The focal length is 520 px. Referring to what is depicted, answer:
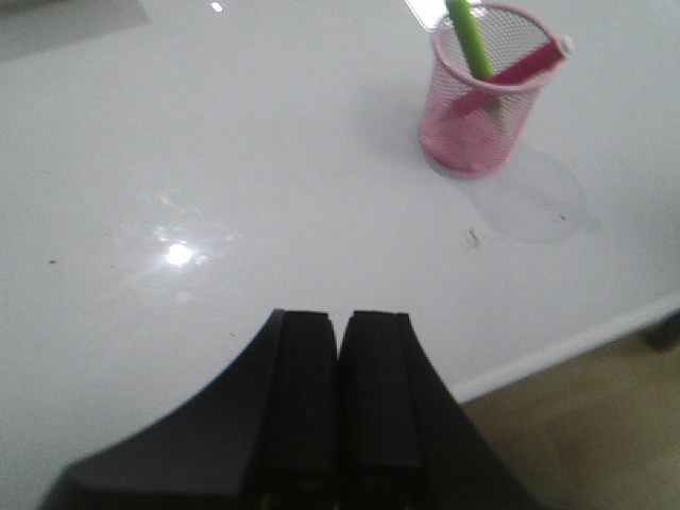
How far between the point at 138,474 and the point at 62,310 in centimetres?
34.6

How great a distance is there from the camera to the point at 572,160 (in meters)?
0.438

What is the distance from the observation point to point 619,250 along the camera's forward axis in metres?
0.397

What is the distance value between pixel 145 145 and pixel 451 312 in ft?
0.924

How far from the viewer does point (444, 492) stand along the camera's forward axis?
6.5 centimetres

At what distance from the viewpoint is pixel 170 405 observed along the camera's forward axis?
0.332m

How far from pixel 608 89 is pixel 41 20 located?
0.538 metres

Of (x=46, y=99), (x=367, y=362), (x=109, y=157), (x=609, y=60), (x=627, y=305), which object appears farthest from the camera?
(x=609, y=60)

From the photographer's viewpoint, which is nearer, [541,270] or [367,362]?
[367,362]

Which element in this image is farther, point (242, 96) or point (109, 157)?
point (242, 96)

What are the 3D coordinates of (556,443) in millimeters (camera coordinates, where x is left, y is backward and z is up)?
(-434, -1061, -428)

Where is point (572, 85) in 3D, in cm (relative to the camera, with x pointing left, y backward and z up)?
(-21.2, -48.1, 13.4)

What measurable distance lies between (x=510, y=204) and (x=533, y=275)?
0.062 m

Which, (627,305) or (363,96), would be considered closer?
(627,305)

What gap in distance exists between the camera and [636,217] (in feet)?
1.352

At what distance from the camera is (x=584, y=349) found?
0.360 meters

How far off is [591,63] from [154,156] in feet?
1.333

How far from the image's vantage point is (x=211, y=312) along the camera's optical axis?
1.196 ft

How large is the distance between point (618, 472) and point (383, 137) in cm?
96.6

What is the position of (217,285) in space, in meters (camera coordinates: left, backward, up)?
(0.089, -0.375, -0.039)

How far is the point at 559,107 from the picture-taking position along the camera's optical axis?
0.467 m

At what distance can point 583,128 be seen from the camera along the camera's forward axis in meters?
0.456

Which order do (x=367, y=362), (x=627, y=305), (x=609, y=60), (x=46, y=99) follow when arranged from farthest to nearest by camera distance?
(x=609, y=60)
(x=46, y=99)
(x=627, y=305)
(x=367, y=362)
